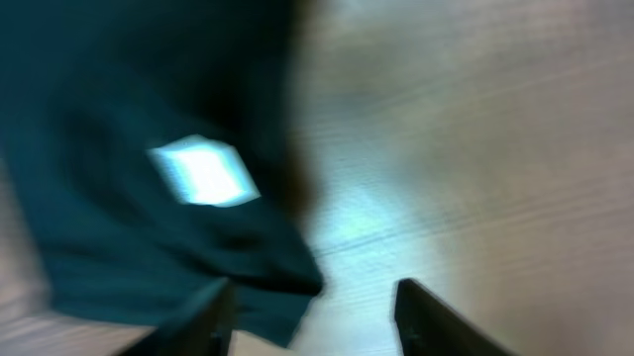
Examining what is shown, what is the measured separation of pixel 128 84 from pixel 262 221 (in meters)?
0.106

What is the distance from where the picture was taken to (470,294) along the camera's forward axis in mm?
230

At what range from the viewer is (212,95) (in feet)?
0.559

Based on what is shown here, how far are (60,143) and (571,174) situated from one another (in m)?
0.306

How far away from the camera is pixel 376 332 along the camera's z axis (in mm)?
254

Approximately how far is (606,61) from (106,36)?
25.4 cm

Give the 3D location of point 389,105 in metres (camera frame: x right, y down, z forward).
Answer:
(0.042, -0.040, 0.179)

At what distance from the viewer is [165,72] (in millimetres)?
167

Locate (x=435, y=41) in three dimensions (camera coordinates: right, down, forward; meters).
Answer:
(0.062, -0.069, 0.164)

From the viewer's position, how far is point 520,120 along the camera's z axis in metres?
0.176

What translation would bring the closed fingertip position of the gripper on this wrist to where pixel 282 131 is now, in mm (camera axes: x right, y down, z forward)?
(-18, -61, 88)

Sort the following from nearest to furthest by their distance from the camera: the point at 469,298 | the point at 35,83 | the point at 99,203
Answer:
1. the point at 35,83
2. the point at 99,203
3. the point at 469,298

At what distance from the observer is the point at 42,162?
0.202 m

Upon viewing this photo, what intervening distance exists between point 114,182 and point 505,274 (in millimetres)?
265

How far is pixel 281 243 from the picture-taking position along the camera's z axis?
0.677 feet

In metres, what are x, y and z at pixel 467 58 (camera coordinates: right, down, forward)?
(0.079, -0.061, 0.166)

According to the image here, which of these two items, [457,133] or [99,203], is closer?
[457,133]

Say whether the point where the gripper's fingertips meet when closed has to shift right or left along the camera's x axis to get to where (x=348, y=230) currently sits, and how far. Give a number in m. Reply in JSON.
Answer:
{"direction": "right", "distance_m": 0.023}

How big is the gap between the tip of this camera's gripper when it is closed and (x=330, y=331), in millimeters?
187

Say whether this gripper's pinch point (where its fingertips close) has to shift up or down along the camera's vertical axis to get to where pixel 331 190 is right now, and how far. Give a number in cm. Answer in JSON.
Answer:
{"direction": "up", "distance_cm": 2.6}

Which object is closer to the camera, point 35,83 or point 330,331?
point 35,83

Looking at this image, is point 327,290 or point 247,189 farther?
point 327,290

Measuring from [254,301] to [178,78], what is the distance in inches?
5.91

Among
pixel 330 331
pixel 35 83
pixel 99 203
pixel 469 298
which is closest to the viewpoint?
pixel 35 83

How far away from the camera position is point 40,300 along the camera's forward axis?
0.271m

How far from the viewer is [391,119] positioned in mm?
182

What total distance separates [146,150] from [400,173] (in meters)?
0.151
